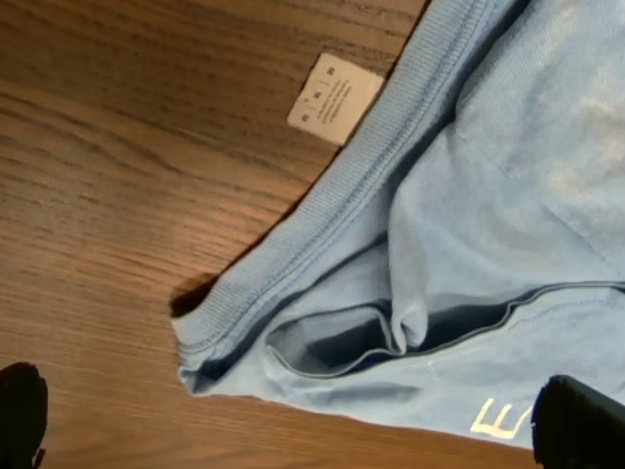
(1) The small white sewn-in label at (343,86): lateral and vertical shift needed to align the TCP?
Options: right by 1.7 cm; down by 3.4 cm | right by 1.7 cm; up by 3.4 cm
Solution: right by 1.7 cm; up by 3.4 cm
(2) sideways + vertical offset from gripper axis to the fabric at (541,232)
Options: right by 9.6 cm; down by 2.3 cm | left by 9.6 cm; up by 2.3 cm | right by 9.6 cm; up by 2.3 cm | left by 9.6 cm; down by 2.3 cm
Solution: right by 9.6 cm; down by 2.3 cm
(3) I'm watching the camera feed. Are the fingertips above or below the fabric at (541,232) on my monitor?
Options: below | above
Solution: below
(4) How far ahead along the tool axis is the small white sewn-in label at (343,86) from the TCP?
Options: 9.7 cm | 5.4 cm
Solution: 9.7 cm
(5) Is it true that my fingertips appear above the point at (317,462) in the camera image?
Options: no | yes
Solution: yes
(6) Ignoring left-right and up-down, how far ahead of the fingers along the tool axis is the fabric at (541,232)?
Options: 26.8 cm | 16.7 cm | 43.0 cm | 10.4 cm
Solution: 10.4 cm
